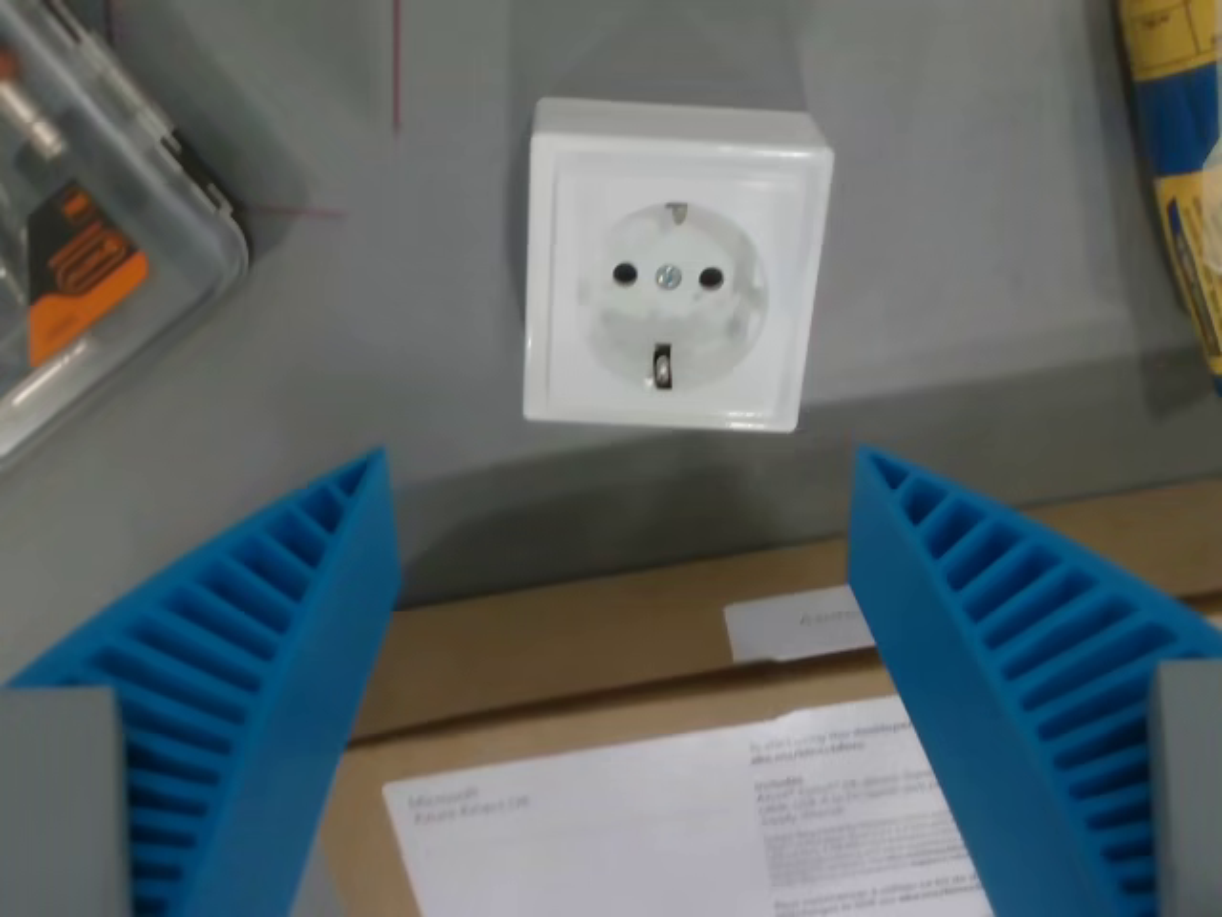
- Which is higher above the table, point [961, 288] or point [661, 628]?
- point [661, 628]
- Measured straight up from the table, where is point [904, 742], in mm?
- 62 mm
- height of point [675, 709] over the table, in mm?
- 61 mm
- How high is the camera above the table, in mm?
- 280 mm
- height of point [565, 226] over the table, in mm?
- 48 mm
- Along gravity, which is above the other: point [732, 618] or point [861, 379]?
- point [732, 618]
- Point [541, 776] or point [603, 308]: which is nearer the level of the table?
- point [603, 308]
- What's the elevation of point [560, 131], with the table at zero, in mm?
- 41 mm
